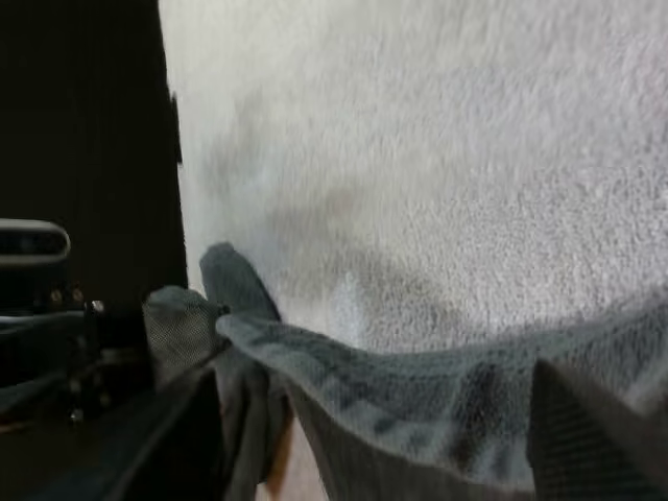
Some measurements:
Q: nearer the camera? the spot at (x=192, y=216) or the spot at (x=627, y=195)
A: the spot at (x=627, y=195)
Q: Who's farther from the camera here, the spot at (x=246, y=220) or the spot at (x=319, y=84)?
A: the spot at (x=246, y=220)
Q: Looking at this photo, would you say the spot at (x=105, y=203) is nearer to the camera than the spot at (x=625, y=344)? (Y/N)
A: N
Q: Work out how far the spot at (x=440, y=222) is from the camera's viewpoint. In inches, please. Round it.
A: 12 inches
